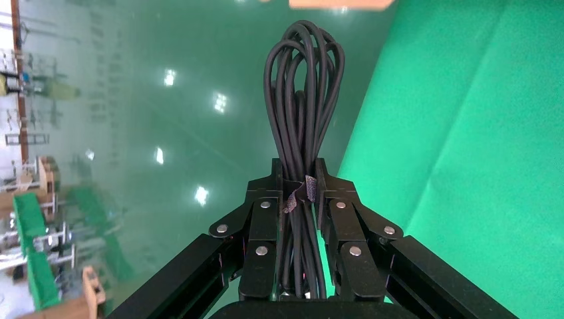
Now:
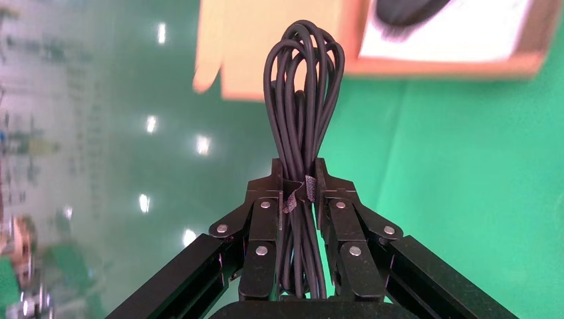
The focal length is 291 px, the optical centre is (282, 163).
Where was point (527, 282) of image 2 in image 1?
out of view
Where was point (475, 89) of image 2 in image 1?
out of view
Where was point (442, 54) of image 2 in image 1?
out of view
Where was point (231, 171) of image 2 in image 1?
hidden
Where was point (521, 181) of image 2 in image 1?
out of view
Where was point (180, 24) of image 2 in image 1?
out of view
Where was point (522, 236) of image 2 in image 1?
out of view
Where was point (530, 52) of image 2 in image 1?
out of view
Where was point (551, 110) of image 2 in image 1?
out of view
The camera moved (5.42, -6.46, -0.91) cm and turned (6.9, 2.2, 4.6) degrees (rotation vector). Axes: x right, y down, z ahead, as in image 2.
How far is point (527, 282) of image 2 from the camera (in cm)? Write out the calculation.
Match in image 1: out of view, so can't triangulate
Depth ≈ 26.5 cm
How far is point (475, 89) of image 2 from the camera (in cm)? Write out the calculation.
Match in image 1: out of view, so can't triangulate
Depth ≈ 27.7 cm
